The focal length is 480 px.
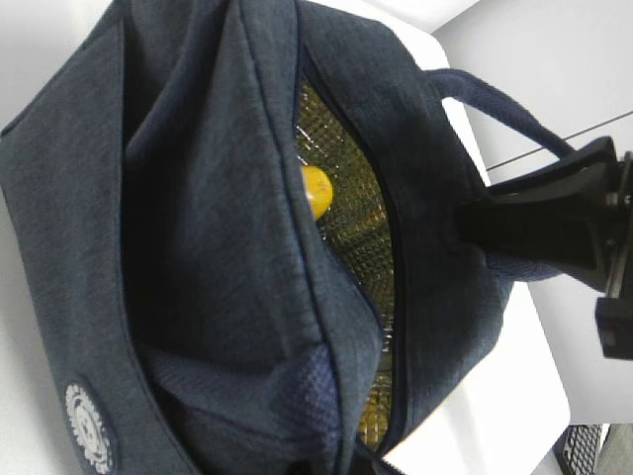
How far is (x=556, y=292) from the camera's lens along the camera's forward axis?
655 mm

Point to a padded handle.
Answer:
[298, 397]

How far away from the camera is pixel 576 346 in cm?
65.5

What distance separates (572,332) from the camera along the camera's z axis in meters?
0.654

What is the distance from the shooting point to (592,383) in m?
0.653

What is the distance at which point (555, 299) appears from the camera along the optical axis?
65.7cm
